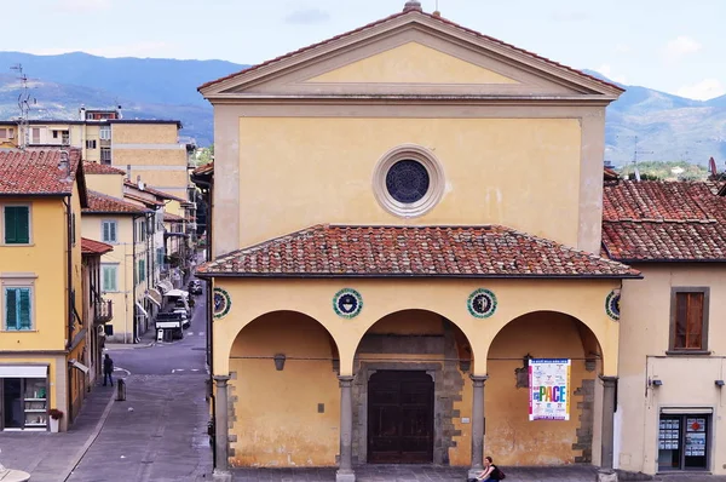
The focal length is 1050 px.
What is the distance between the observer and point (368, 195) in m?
26.9

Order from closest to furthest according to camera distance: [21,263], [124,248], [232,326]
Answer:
[232,326] < [21,263] < [124,248]

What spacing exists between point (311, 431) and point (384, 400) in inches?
79.5

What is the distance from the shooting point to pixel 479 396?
25094 mm

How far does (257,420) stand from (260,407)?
345 mm

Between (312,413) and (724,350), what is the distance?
34.9 feet

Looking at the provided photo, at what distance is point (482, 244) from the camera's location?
26047mm

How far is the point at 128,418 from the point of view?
3556 centimetres

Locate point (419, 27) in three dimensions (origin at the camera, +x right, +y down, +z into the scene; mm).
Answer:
(1421, -5393, 26594)

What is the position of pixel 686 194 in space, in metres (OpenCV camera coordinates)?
(9.18, -1.32, 29.88)

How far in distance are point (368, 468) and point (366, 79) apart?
9.82 m

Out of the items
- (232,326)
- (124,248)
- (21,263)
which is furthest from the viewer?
(124,248)

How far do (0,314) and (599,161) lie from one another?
1861 centimetres

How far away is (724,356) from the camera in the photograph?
88.4 feet

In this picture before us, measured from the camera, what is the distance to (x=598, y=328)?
25234 millimetres

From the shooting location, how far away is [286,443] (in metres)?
26.8

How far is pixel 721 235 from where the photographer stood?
2755 centimetres

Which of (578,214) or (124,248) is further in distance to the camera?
(124,248)

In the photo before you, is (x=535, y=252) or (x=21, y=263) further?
(x=21, y=263)

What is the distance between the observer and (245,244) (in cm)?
2675

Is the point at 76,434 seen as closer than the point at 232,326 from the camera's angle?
No

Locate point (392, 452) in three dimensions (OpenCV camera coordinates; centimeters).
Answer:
(76, 541, 2700)

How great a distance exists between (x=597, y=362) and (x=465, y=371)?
3.38 metres
